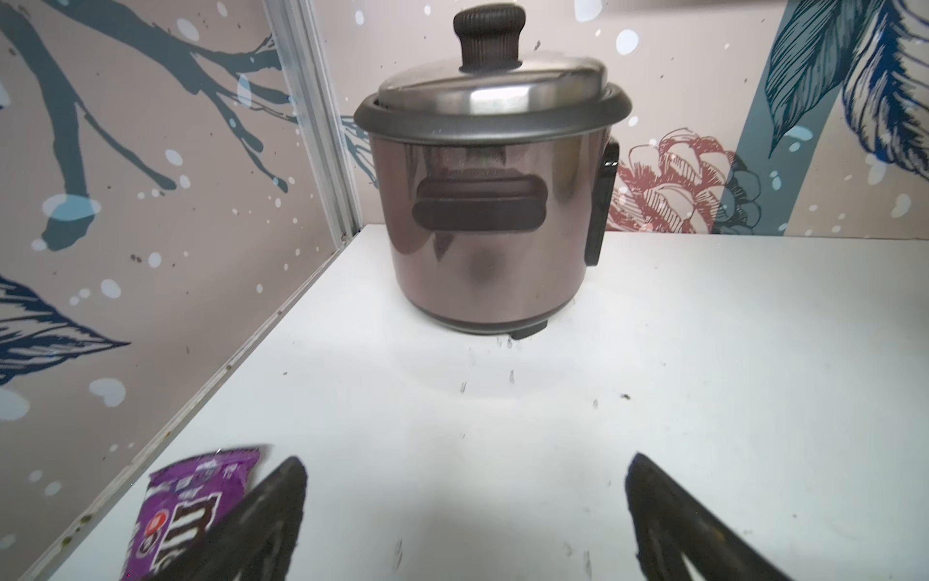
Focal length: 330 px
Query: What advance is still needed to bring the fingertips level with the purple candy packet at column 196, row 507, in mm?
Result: Roughly 47 millimeters ahead of the tips.
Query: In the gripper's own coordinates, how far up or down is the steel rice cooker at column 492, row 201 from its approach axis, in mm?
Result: The TCP, moving up or down in the gripper's own frame to center on the steel rice cooker at column 492, row 201, needs to go 44 millimeters up.
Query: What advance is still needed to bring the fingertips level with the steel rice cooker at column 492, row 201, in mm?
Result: Roughly 119 millimeters ahead of the tips.
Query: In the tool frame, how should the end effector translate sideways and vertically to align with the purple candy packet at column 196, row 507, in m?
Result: It's 0.148 meters left and 0.098 meters down in the gripper's frame.
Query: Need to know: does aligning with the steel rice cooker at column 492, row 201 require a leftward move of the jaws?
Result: no
